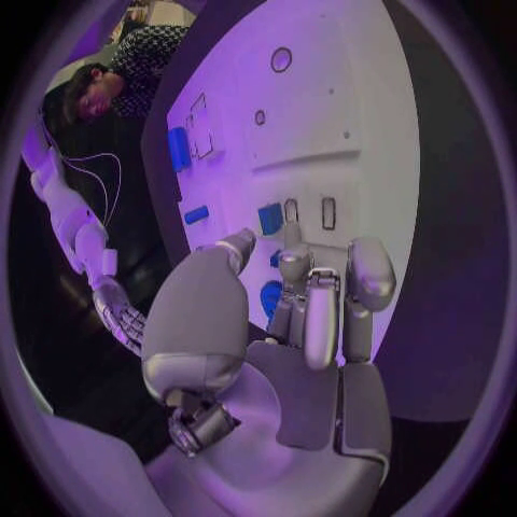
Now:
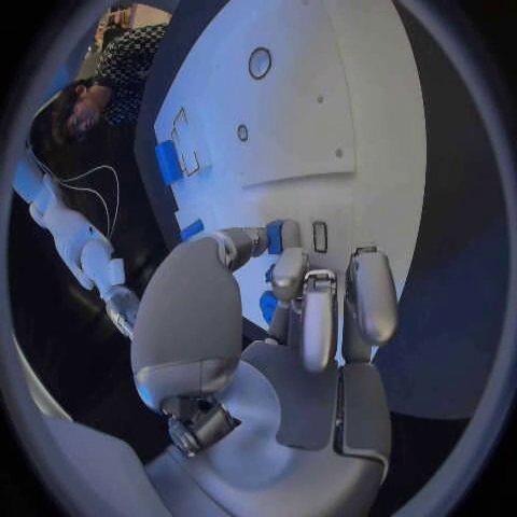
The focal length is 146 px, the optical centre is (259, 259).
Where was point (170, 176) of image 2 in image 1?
[180, 160]
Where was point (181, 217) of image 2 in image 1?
[185, 204]
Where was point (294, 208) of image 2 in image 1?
[304, 187]
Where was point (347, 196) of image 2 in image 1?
[353, 175]
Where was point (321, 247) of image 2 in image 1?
[329, 224]
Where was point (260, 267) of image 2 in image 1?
[266, 253]
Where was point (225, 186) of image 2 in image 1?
[236, 170]
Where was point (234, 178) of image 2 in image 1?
[246, 161]
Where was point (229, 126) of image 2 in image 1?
[248, 112]
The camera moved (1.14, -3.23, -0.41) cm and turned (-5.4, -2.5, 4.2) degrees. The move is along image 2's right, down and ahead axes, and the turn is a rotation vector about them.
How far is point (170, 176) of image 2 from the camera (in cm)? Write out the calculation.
Same point in image 1: (180, 160)
Lens distortion: too large to triangulate
Depth by eye ≈ 19.8 cm
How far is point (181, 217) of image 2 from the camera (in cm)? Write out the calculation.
Same point in image 1: (185, 204)
Lens distortion: too large to triangulate
Depth by eye ≈ 26.7 cm
